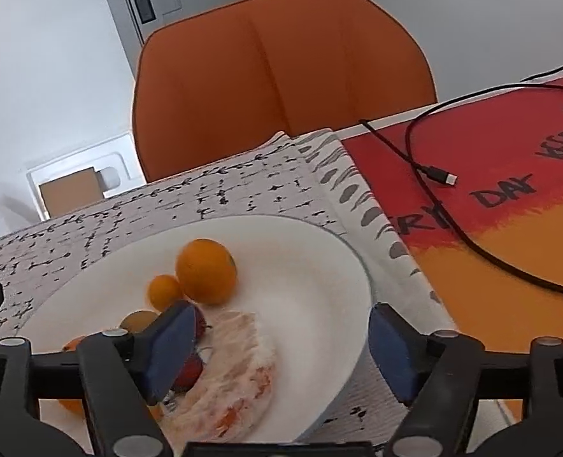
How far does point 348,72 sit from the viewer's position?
74.2cm

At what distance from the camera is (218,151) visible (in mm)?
708

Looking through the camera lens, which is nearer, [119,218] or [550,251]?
[550,251]

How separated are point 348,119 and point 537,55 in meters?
0.425

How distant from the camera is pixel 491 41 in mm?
935

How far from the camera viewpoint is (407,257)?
10.18 inches

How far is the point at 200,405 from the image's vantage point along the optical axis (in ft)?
0.640

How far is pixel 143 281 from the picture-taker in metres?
0.293

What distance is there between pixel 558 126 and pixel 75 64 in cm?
157.8

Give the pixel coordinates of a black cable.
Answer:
(507, 267)

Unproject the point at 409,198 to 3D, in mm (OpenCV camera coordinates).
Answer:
(95, -21, 345)

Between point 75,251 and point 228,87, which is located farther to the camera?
point 228,87

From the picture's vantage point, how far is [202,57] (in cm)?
70.1

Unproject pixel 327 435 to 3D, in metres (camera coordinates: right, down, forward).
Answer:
(0.019, 0.089, 0.190)

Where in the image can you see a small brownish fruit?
(137,321)

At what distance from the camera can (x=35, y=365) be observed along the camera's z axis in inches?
3.32

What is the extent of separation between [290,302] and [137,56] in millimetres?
1513

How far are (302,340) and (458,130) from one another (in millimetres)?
293

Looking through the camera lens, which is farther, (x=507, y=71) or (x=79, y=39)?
(x=79, y=39)
